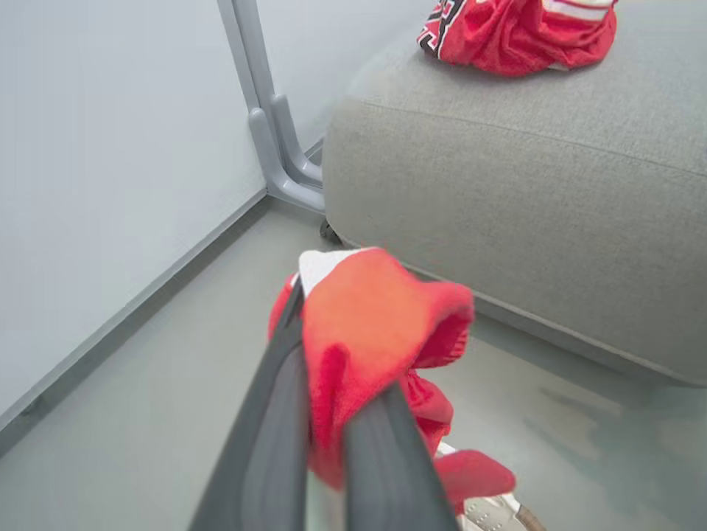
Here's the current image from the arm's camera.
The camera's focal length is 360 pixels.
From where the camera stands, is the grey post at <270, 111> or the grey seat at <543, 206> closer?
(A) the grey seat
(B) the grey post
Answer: (A)
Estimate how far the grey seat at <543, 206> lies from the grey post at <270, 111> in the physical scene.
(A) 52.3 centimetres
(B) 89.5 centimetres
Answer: (A)
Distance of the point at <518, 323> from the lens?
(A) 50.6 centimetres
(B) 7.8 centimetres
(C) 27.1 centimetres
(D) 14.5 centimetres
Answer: (A)
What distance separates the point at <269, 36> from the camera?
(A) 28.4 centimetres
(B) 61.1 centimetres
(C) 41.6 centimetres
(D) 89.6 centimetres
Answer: (B)
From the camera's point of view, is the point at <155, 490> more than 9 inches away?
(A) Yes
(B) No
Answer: (A)
